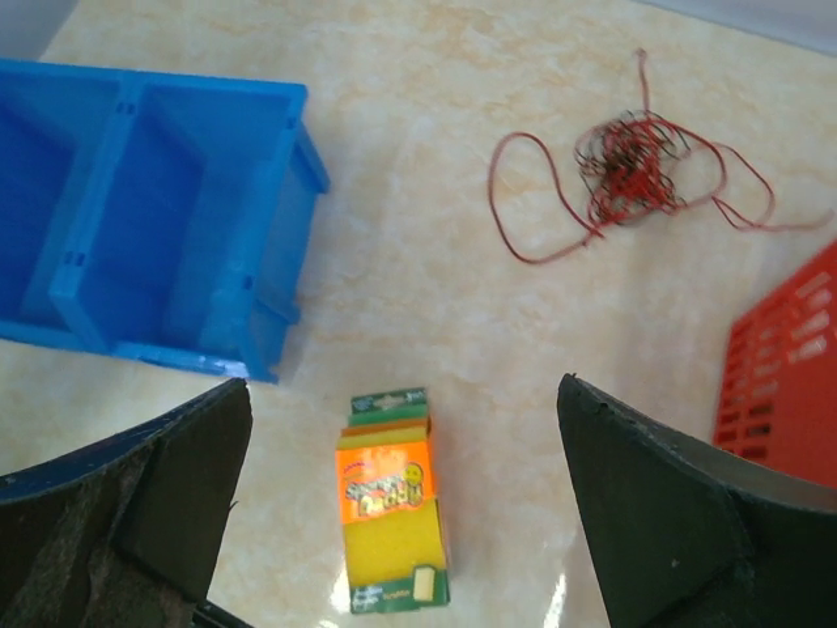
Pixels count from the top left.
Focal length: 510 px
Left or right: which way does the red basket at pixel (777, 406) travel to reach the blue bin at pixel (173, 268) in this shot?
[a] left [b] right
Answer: [a]
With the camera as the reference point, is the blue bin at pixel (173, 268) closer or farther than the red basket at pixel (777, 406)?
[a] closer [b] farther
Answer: [b]
